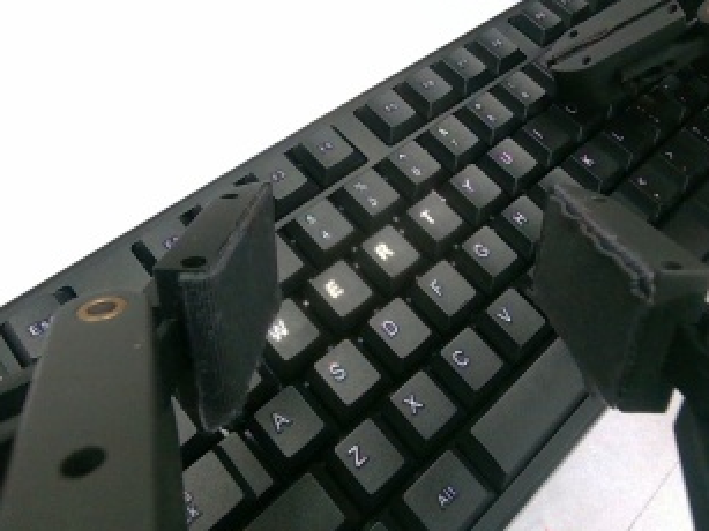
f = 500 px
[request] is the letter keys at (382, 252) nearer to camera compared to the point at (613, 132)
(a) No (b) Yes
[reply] b
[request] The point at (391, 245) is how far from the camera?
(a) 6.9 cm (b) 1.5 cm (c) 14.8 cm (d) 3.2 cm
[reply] c
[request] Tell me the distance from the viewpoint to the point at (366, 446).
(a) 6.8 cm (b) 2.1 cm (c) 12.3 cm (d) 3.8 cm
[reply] c
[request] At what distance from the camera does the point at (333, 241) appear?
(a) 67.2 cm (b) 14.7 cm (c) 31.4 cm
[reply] b
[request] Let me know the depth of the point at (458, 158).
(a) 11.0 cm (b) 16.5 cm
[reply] b
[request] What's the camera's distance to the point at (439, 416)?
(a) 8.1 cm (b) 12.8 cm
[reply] b
